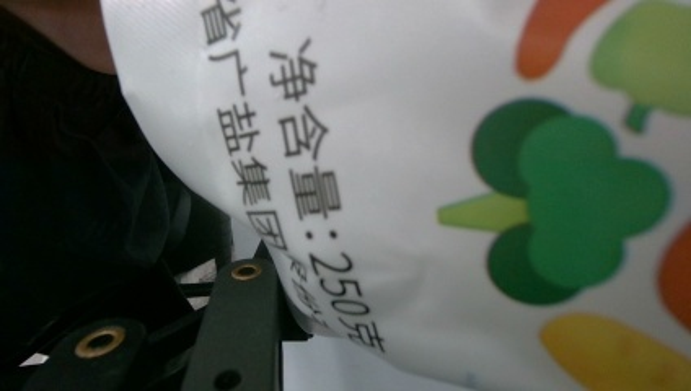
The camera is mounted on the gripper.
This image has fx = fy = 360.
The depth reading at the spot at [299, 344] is 21.0 cm.
